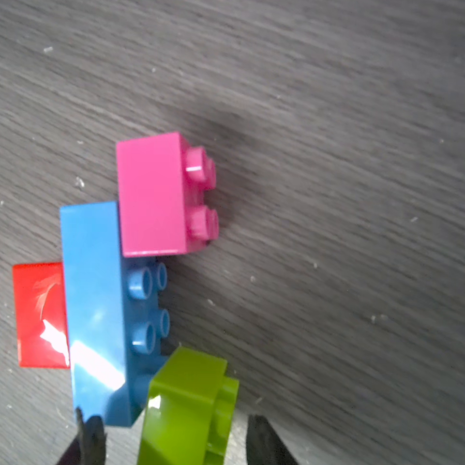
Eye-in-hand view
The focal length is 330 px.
### Does a 7 cm opening suffice to grasp the blue brick near column 118, row 322 across its width?
yep

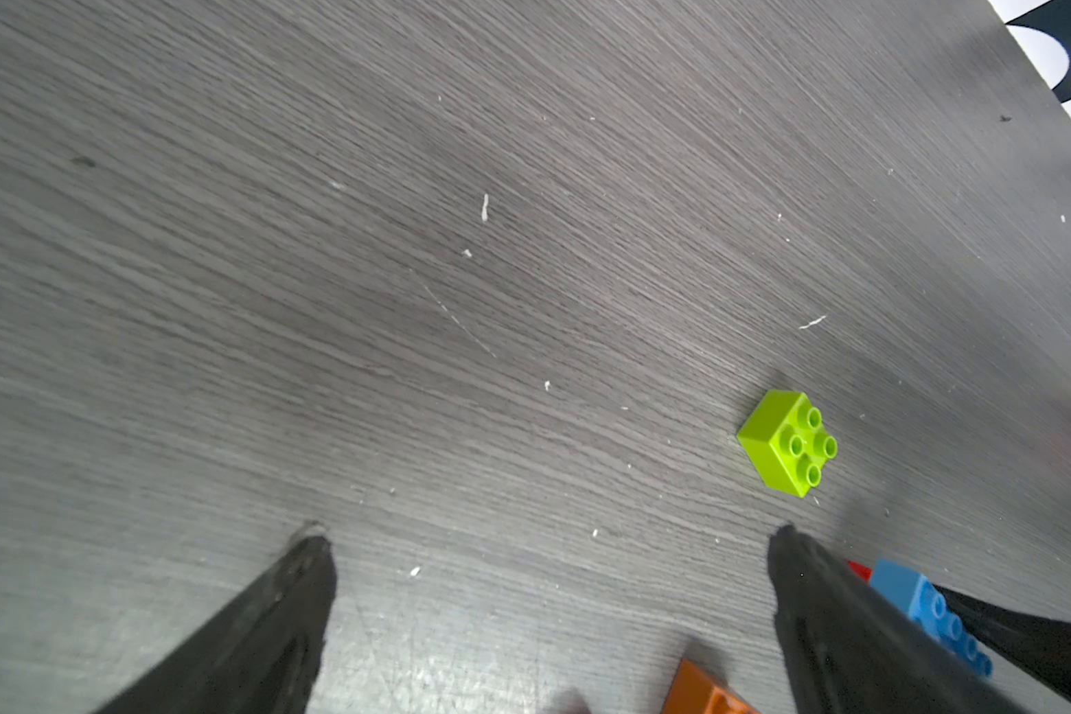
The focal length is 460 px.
### Does a 5 cm opening suffice to grasp the lime green brick across its width?
yep

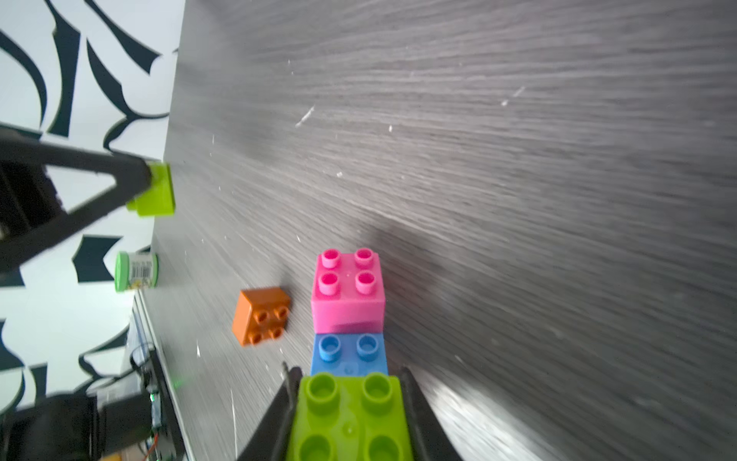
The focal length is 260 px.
### Does a 6 cm opening suffice to grasp the square pink brick near column 349, row 300 across its width?
yep

